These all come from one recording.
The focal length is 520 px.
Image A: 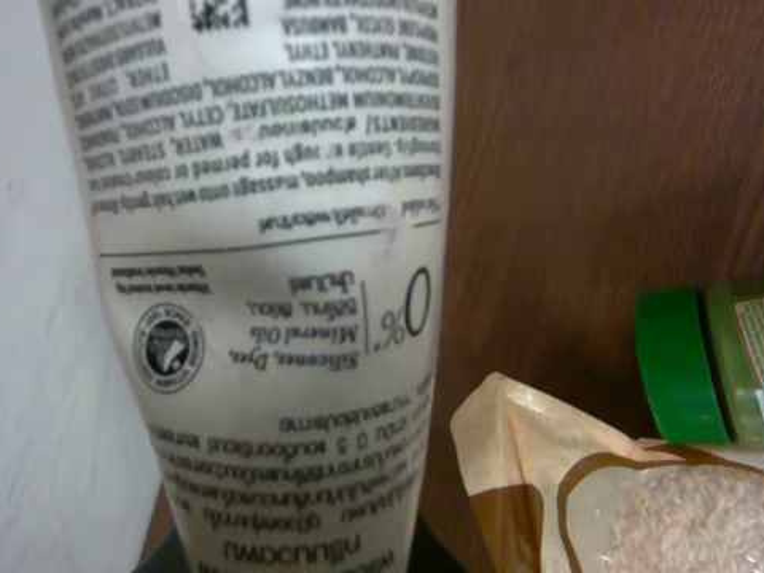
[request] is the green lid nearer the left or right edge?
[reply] right
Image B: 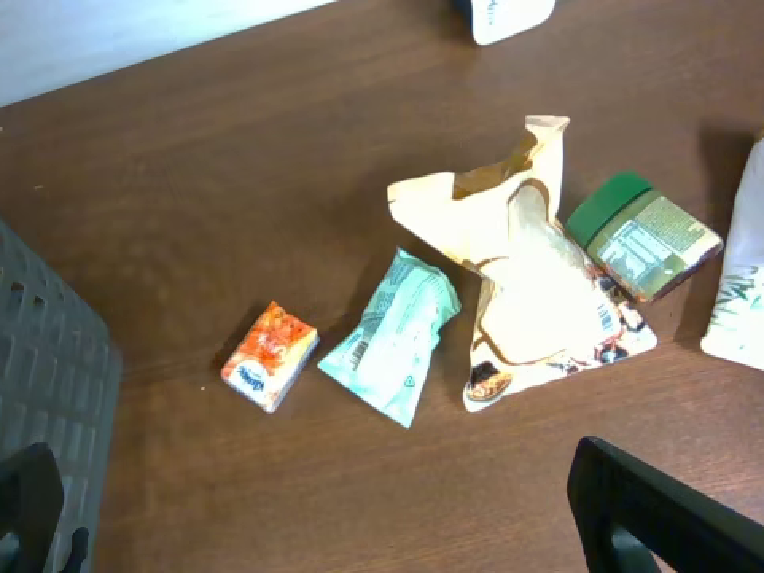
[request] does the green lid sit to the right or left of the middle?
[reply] right
